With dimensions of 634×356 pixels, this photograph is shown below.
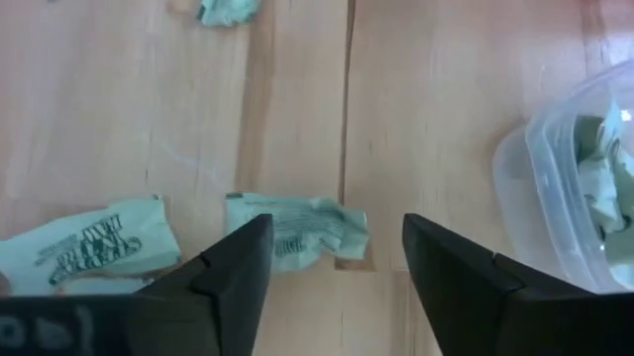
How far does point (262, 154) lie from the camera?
0.443 feet

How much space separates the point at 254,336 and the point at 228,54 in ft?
0.364

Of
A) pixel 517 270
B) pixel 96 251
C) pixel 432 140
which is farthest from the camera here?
pixel 432 140

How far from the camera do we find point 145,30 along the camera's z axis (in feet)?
0.447

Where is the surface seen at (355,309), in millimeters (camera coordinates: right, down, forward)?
(16, 54, 131)

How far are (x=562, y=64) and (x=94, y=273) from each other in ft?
0.739

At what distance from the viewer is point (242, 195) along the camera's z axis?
5.19 inches

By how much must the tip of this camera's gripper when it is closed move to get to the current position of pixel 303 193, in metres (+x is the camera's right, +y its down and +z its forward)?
(-0.015, -0.011, 0.026)

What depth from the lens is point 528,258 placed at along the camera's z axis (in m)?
0.141

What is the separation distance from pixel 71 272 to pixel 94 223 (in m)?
0.019

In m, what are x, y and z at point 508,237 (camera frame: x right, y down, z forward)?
(0.085, 0.027, 0.142)

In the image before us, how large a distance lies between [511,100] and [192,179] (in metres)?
0.148

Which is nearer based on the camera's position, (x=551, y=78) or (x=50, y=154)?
(x=50, y=154)

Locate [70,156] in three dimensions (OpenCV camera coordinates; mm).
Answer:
(-96, -8, 126)

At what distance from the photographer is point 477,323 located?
0.229 ft

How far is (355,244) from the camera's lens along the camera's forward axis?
134 millimetres

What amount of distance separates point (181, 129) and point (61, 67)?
0.178 ft

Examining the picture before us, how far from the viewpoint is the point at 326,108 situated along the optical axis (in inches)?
5.54

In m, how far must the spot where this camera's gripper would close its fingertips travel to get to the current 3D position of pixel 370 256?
0.032

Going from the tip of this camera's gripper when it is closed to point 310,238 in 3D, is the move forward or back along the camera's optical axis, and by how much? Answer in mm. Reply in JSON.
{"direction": "forward", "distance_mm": 22}

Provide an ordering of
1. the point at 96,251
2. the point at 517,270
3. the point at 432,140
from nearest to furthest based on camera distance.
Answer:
the point at 517,270
the point at 96,251
the point at 432,140

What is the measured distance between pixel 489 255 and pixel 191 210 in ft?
0.344

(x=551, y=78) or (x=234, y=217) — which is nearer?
(x=234, y=217)

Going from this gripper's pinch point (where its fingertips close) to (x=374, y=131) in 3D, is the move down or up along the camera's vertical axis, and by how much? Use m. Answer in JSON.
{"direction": "up", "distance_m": 0.038}

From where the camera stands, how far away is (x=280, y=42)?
0.142 meters

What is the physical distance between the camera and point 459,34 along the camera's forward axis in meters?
0.153

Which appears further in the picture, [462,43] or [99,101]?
[462,43]
